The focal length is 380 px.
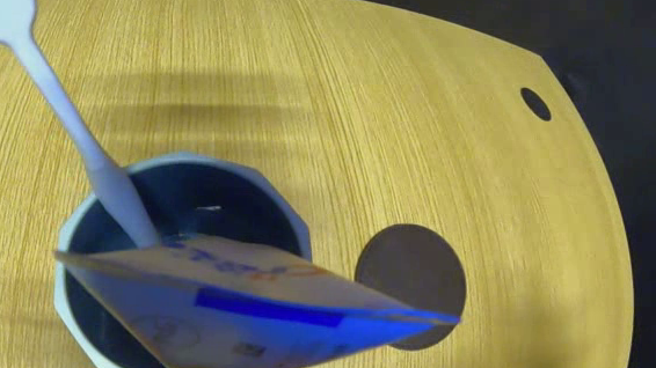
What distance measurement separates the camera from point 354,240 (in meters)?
0.284

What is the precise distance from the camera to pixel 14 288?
0.540 feet

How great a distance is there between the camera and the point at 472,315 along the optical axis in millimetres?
291

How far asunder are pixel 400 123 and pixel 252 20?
0.201m

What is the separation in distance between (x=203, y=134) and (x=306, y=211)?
4.18 inches

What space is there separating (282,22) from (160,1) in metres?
0.140

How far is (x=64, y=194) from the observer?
0.211 m

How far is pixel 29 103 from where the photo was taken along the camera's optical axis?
233 mm

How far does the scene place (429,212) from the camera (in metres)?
0.323

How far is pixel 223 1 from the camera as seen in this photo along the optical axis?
37.4 centimetres

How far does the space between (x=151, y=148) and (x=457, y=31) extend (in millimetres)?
485

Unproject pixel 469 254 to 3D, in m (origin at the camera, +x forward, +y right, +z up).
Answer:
(0.323, 0.137, -0.066)

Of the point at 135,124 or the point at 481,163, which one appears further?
the point at 481,163

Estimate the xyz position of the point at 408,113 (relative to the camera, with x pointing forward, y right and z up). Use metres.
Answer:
(0.381, 0.089, 0.081)

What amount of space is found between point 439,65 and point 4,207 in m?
0.493

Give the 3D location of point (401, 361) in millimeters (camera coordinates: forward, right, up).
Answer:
(248, 67, -143)

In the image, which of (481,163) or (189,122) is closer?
(189,122)

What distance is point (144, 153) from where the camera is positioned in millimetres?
253

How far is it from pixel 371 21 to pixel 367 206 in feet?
0.945

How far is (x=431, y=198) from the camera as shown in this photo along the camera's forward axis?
1.093ft

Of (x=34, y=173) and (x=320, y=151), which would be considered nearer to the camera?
(x=34, y=173)
